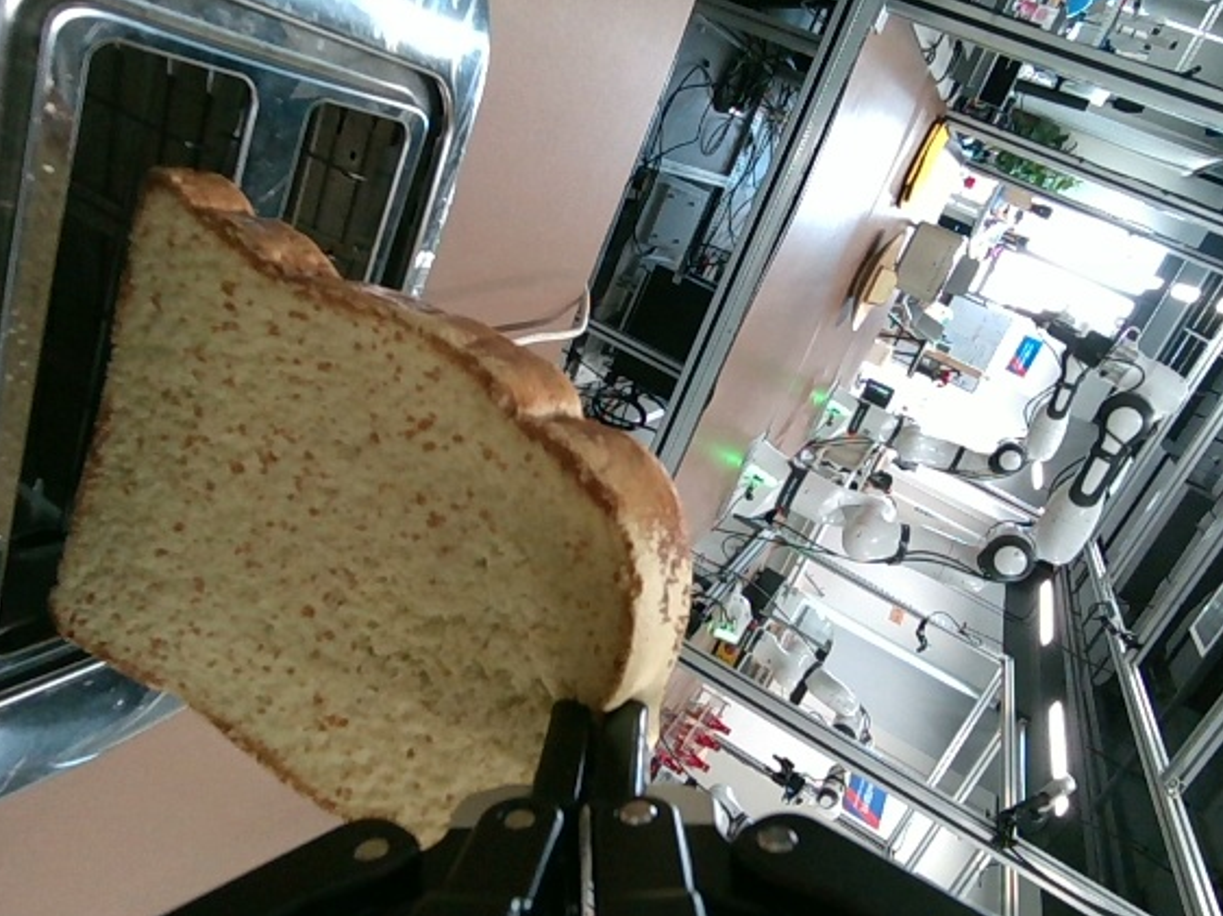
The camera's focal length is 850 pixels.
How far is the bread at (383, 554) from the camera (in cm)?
17.9
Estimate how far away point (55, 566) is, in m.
0.205
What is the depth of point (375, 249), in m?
0.237
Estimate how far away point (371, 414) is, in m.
0.159
